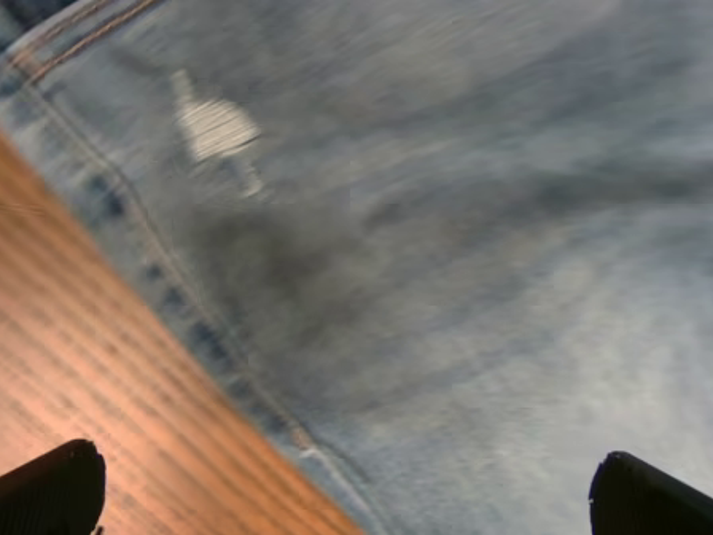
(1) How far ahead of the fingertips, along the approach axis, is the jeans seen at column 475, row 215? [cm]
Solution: 9.3 cm in the pointing direction.
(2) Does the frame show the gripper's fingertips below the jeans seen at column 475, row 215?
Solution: Yes.
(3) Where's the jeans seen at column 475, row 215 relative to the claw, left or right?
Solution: From what I can see, right.
